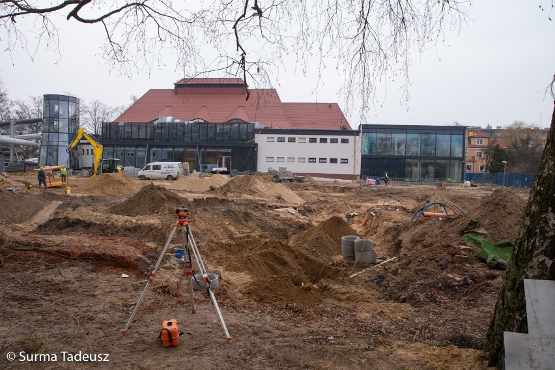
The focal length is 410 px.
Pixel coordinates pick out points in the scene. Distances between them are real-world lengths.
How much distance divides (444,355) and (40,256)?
7.47 m

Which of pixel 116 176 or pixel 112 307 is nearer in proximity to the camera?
pixel 112 307

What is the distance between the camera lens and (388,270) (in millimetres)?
9305

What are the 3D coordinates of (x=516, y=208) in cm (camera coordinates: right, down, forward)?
(583, 56, 1007)

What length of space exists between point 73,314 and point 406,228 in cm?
979

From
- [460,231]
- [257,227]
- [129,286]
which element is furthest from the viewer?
[257,227]

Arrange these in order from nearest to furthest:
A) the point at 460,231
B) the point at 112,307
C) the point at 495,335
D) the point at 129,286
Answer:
the point at 495,335, the point at 112,307, the point at 129,286, the point at 460,231

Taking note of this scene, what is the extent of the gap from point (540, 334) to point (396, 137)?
46485mm

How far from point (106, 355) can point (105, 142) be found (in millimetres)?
50542

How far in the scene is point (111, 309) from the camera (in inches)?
234

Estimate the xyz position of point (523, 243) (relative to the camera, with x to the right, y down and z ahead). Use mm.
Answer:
(2114, 507, 3547)

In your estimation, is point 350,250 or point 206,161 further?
point 206,161

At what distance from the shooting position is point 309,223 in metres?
16.6

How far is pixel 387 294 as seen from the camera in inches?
303

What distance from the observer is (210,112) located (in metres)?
54.8

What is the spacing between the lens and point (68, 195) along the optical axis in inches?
798

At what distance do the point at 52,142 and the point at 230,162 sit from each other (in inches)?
783

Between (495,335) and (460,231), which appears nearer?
(495,335)

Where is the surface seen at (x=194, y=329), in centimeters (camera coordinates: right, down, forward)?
(-104, 182, 518)

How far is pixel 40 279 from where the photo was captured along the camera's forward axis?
6.97 metres

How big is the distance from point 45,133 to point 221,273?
44423mm

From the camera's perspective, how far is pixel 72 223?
1337 cm

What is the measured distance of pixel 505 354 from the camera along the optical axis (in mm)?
3264
